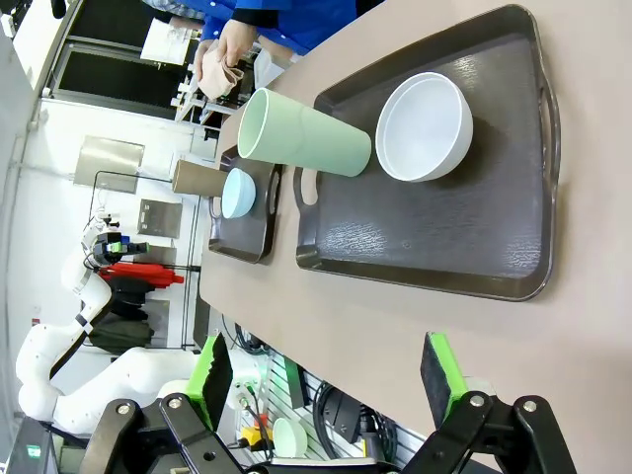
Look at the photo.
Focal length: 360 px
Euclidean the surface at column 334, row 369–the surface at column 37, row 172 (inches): 172.5
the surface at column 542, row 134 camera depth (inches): 10.4
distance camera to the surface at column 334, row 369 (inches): 19.2
